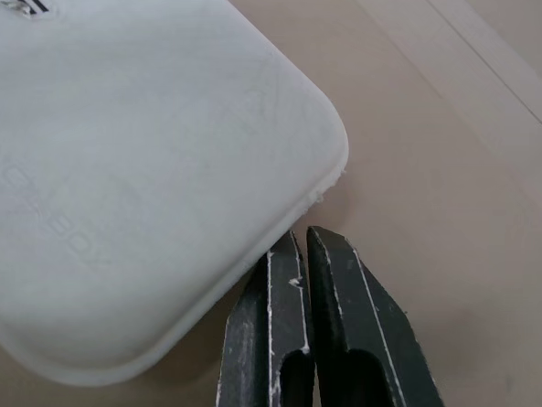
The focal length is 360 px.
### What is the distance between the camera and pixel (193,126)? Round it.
Close to 9 centimetres.

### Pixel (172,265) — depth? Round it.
About 7 centimetres.

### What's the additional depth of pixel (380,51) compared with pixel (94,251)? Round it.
8 centimetres farther.

